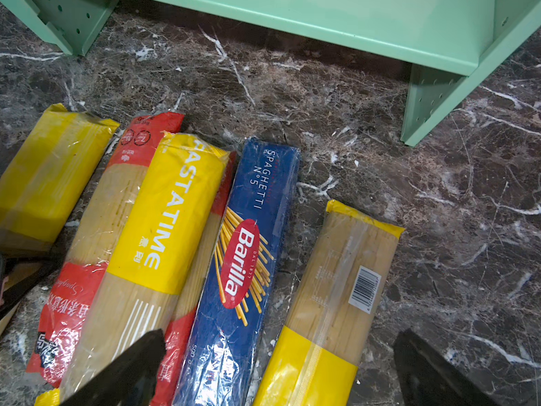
From the camera, how far is the half-covered pack at pixel (206, 254)? (Unit: m)
around 0.247 metres
the depth at the blue pack at pixel (237, 264)? (Unit: m)
around 0.229 metres
Is it the case that the spot at pixel (436, 198) lies farther from the camera than the spot at pixel (191, 179)?
yep
Say the depth of the spot at pixel (75, 96). (Unit: m)
around 0.347 metres
If I drew a straight line from the spot at pixel (436, 198) to the half-covered pack at pixel (206, 254), how long would it be? (Unit: m)
around 0.287 metres
Find the distance between the spot at pixel (304, 18) and the camera. (Unit: m)
around 0.208 metres
The spot at pixel (161, 232) is how far from the camera? (Unit: m)
around 0.217 metres
What's the camera's distance to the spot at pixel (6, 190)? (Unit: m)
around 0.270 metres
